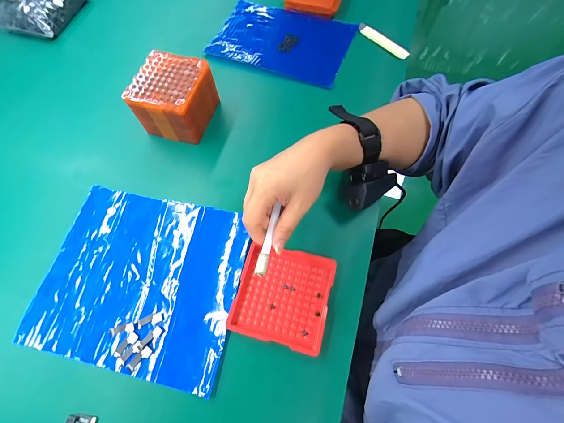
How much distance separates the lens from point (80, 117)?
0.43 meters

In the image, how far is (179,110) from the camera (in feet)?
1.07

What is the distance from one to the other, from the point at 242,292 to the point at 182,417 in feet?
0.42

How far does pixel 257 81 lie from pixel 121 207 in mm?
274

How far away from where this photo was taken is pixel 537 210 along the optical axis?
7.93 inches

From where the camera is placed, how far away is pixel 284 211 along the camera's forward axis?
10.40 inches

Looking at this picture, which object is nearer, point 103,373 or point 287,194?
point 287,194

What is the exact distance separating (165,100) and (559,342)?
1.321ft

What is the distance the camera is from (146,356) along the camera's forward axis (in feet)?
0.94

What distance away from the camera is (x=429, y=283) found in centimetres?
25.1

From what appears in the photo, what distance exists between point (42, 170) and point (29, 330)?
218 mm

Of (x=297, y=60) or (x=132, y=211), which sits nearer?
(x=132, y=211)

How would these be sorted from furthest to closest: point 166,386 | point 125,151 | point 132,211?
1. point 125,151
2. point 132,211
3. point 166,386

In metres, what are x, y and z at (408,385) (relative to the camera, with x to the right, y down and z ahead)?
(0.106, 0.146, 0.227)

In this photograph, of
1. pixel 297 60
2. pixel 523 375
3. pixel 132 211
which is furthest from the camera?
pixel 297 60

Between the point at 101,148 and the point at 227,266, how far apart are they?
0.27 metres

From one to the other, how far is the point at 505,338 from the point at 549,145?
0.15 metres

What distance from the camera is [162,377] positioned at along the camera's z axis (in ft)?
0.91

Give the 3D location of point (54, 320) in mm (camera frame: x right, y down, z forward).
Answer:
(-256, 122, 305)

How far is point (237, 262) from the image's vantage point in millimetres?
315

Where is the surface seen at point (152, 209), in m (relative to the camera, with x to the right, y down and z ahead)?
(-0.167, -0.002, 0.350)

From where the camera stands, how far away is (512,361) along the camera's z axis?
0.18 m

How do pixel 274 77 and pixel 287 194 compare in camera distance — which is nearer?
pixel 287 194
